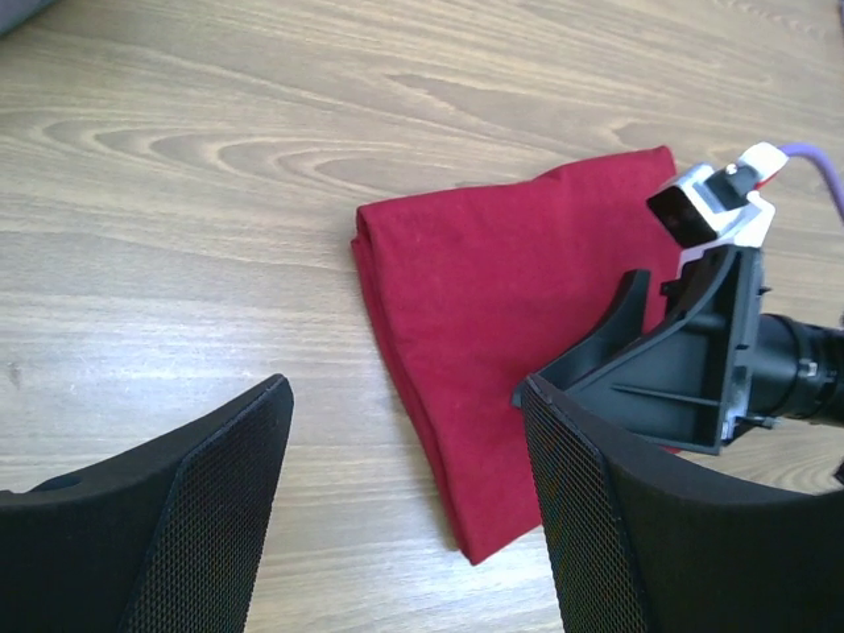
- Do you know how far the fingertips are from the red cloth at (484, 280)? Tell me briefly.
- It's 18.9cm.
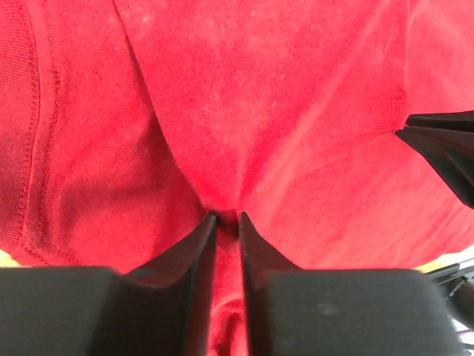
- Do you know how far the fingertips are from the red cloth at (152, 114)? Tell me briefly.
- It's 6.6cm.
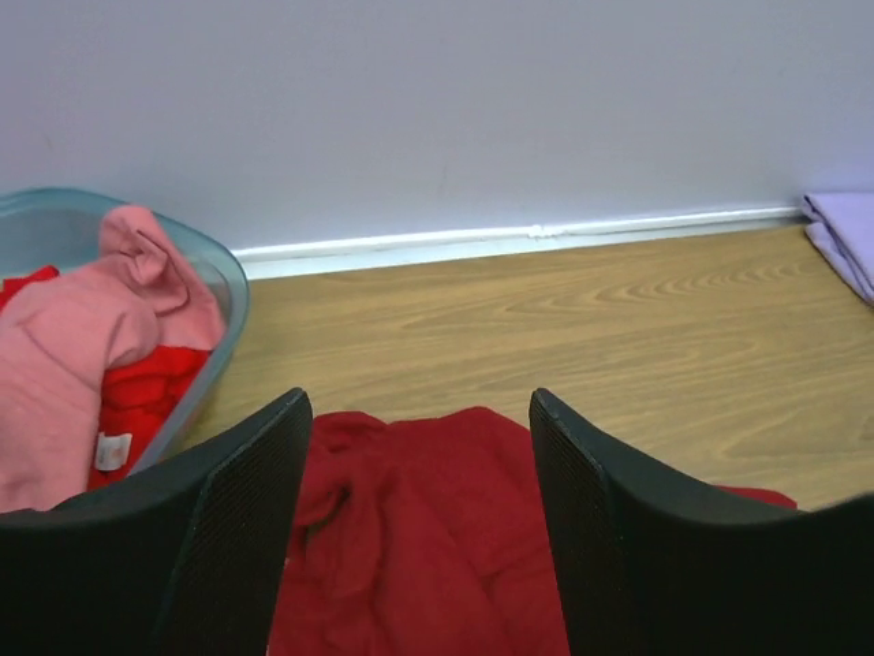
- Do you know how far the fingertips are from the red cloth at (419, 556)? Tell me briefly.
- It's 25.8cm.
